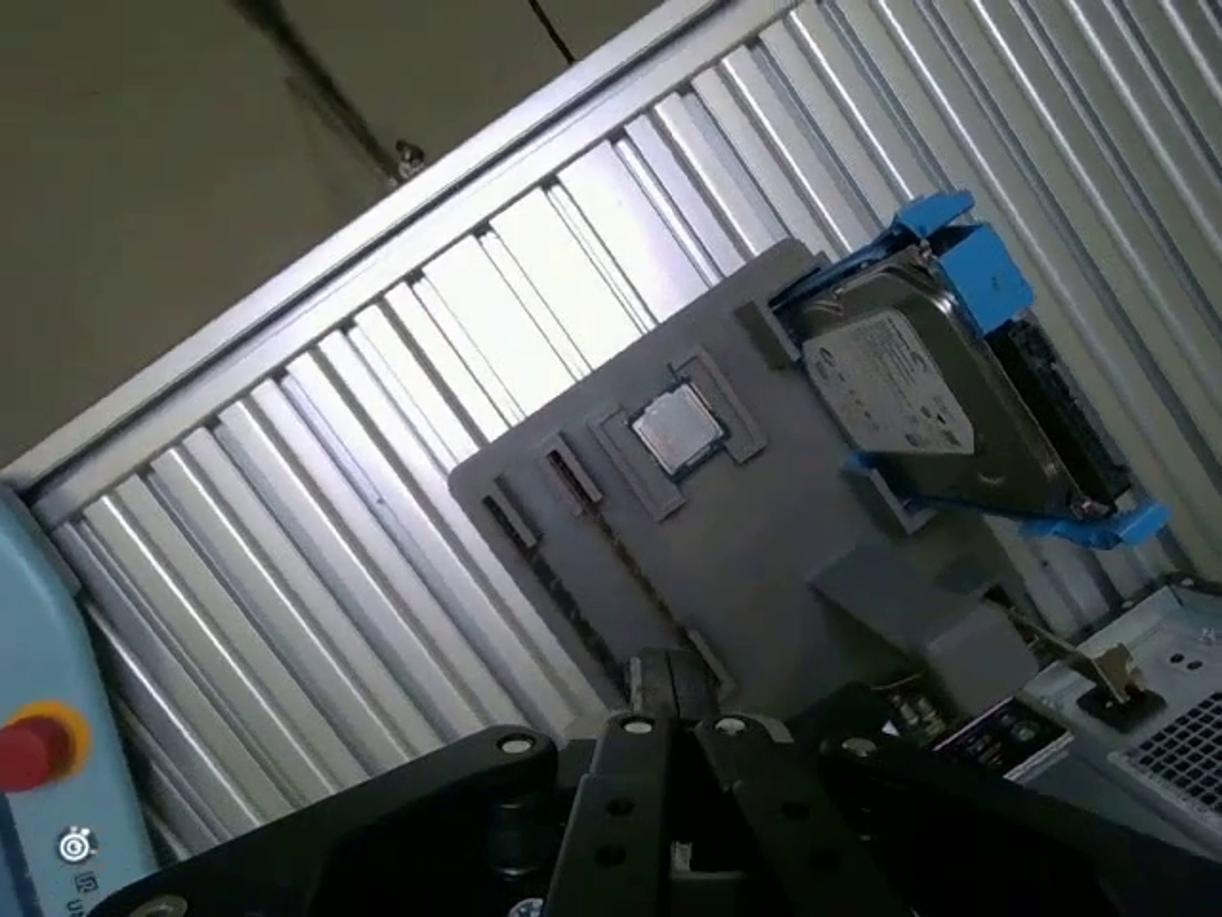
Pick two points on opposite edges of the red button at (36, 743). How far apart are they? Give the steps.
Actual size ~ 2.9 cm
Edges: (36, 717), (36, 788)
Apparent size = 788 - 717 = 71 px
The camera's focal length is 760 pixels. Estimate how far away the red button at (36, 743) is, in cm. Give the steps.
Distance from the camera = focal length * actual size / apparent size = 760 * 2.9 / 71 = 31.0 cm
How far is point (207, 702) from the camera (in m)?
0.368
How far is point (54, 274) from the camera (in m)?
1.091
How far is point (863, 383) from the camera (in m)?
0.301
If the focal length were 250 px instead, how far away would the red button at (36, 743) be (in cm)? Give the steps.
Distance from the camera = focal length * actual size / apparent size = 250 * 2.9 / 71 = 10.2 cm
